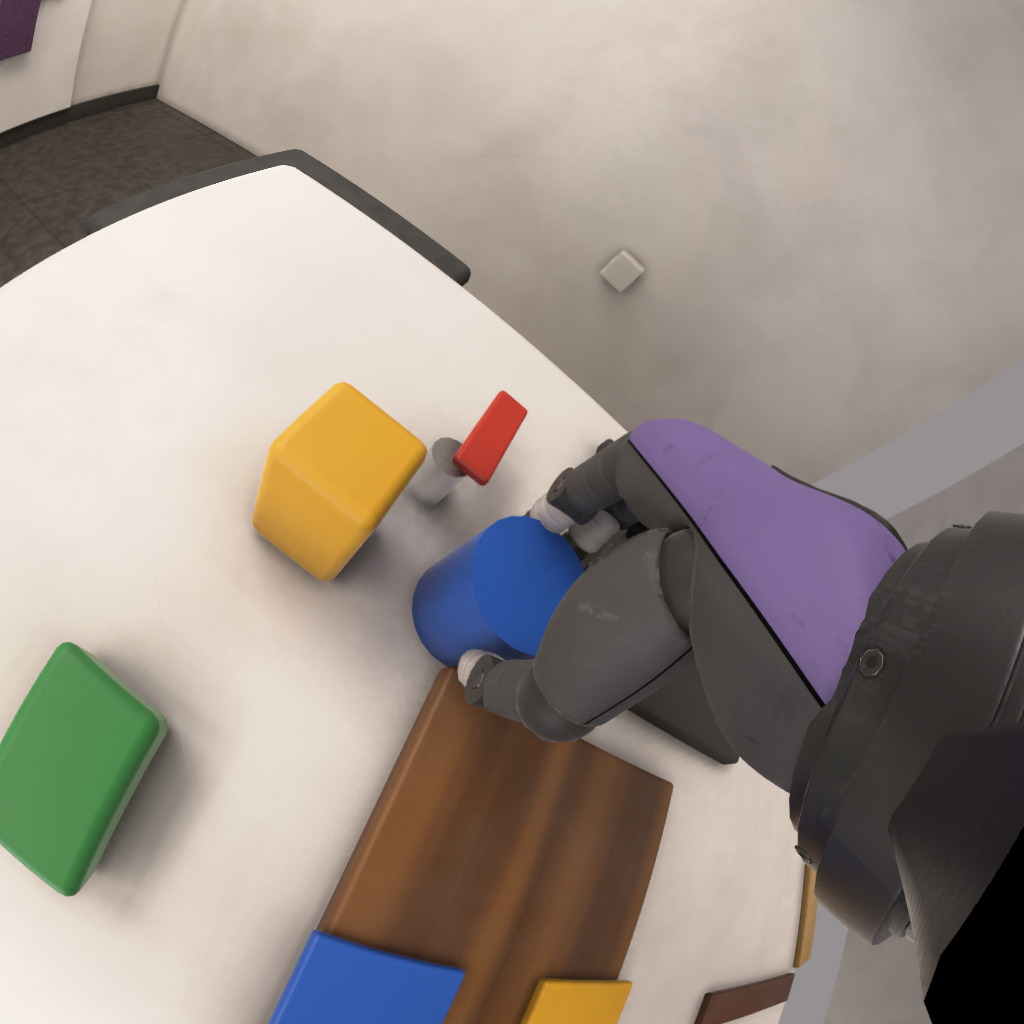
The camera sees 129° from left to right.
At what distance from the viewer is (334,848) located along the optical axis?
0.12m

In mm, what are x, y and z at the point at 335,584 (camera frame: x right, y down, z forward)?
(-69, 28, 168)

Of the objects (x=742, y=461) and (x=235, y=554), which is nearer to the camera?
(x=742, y=461)

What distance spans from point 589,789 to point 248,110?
2338 mm

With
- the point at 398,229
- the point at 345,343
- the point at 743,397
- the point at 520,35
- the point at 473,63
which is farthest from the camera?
the point at 743,397

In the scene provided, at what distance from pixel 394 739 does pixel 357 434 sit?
112 mm

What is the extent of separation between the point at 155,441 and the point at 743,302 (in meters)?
1.57

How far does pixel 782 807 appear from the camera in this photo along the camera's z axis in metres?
0.28

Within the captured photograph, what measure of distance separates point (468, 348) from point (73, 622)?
255 millimetres

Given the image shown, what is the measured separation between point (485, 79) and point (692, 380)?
50.13 inches

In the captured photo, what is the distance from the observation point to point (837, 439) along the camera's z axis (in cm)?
143.2

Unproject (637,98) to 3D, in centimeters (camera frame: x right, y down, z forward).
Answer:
(36.5, -120.4, 90.4)

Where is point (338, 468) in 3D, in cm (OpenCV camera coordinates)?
(-4.9, -1.2, 12.2)

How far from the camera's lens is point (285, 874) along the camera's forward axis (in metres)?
0.11

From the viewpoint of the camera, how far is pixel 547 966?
12.4cm

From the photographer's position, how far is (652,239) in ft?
4.01

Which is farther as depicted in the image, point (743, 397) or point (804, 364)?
point (743, 397)

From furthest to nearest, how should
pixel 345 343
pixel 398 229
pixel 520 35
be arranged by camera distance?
pixel 520 35 → pixel 398 229 → pixel 345 343

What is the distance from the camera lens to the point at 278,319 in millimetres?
199

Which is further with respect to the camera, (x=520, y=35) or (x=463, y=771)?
(x=520, y=35)

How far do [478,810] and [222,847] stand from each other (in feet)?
0.31

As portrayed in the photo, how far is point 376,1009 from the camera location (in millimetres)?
82

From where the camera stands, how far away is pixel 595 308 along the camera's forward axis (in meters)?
1.46
